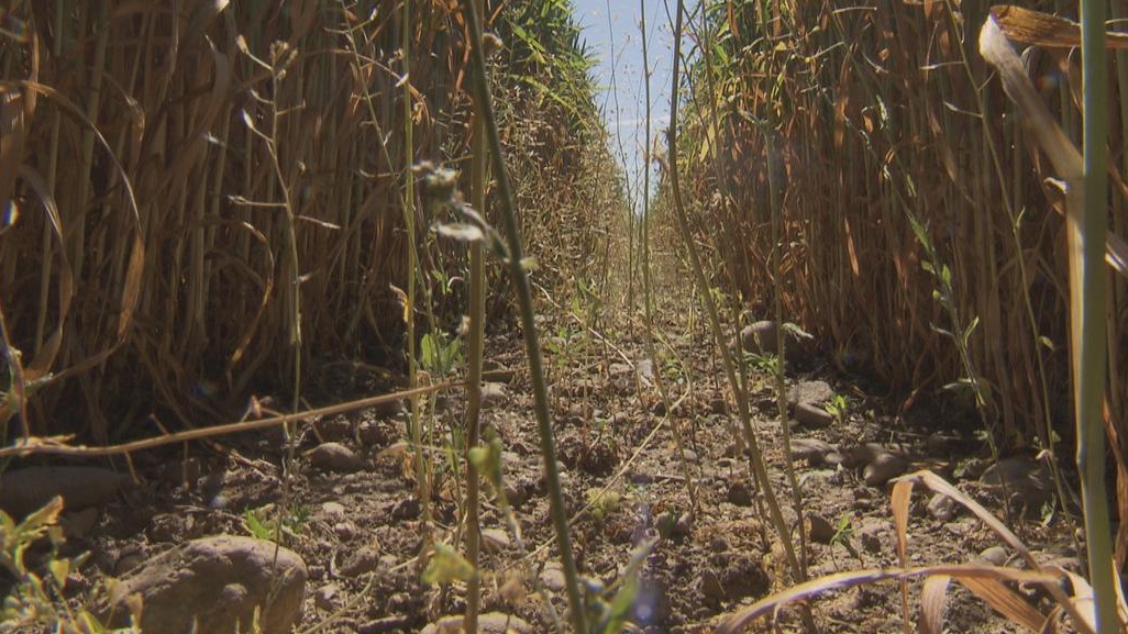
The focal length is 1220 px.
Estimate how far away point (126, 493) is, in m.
0.654
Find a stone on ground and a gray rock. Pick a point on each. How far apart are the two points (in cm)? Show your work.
Stone on ground: pixel (480, 624), depth ≈ 53.8 cm
Gray rock: pixel (51, 485), depth ≈ 63.0 cm
Gap in the image plane ≈ 23.8 cm
Depth gap = 63.0 - 53.8 = 9.2 cm
Straight-line distance = √(gap in the image plane² + depth gap²) = √(23.8² + 9.2²) = 25.5 cm
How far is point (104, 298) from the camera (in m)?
0.661
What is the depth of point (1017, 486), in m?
0.690
